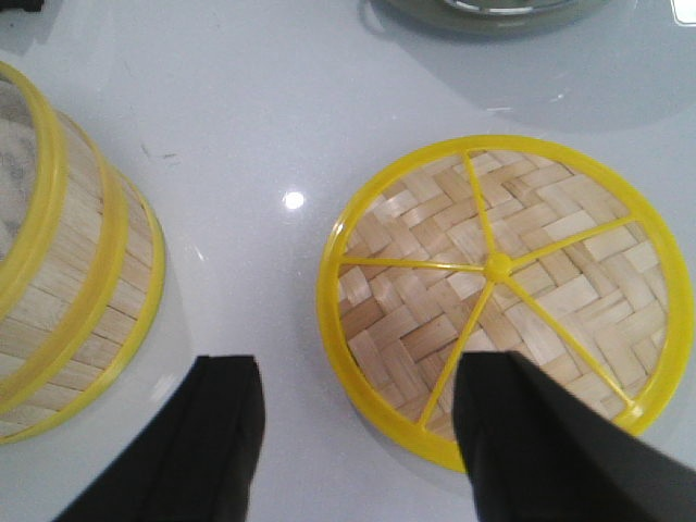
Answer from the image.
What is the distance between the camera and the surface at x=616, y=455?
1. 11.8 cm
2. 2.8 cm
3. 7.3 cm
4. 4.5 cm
3
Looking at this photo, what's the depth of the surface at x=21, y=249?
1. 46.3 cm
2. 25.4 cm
2
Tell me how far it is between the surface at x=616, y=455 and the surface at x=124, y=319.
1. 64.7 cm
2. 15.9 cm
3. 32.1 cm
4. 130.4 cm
3
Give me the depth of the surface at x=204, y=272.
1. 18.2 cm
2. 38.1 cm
2
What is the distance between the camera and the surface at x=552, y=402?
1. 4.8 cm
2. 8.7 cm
2
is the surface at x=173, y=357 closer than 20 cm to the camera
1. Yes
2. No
2
